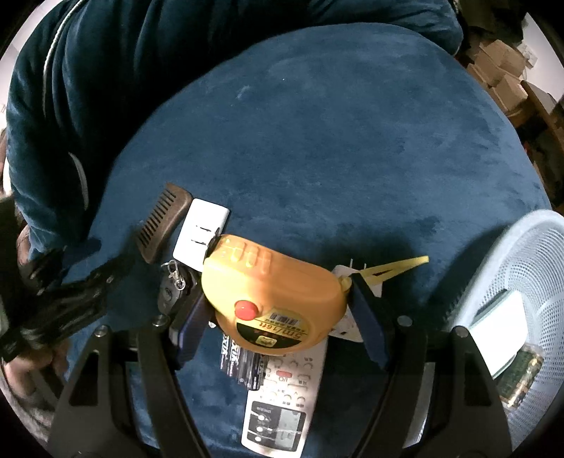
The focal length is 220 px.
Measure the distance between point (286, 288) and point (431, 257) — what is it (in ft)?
0.452

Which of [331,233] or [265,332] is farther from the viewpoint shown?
[331,233]

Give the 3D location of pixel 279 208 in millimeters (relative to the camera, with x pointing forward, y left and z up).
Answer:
(196, -1, 16)

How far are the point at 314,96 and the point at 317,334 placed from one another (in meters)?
0.250

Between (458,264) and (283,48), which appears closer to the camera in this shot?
(458,264)

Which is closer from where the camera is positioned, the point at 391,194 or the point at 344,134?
the point at 391,194

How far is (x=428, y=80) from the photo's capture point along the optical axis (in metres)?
0.194

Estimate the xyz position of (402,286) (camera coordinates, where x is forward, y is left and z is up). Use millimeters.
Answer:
(148, -99, -48)

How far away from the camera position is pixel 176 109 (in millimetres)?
289

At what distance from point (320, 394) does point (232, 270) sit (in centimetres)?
13.8

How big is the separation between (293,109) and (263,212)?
13.2cm

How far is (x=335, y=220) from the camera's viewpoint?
17.9 cm

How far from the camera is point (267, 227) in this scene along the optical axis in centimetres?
19.3

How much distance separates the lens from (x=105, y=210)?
0.269 m

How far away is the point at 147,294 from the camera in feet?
0.673

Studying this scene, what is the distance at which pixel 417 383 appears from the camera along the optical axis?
0.130ft

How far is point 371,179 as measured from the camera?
18.0 cm

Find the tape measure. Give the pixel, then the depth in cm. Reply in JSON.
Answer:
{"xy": [271, 299], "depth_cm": 8.6}
